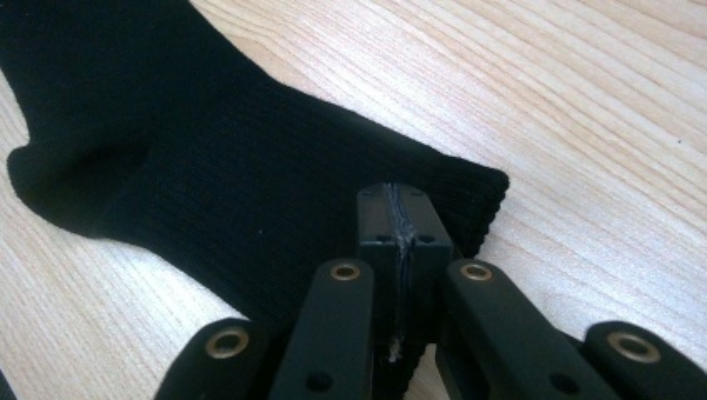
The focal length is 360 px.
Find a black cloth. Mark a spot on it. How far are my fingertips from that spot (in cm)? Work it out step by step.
Where the fingertips would meet: pixel (381, 220), depth ≈ 11.2 cm
Black cloth: pixel (185, 160), depth ≈ 11.1 cm
Ahead = object depth - fingertip depth = 11.1 - 11.2 = -0.1 cm
Right of the fingertips ≈ -6.0 cm
Down from the fingertips ≈ -1.8 cm
Distance = sqrt(ahead^2 + right^2 + down^2) = sqrt((-0.1)^2 + (-6.0)^2 + (-1.8)^2) = 6.3 cm
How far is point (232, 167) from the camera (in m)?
0.11
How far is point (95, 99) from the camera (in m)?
0.13
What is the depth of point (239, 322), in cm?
6.1
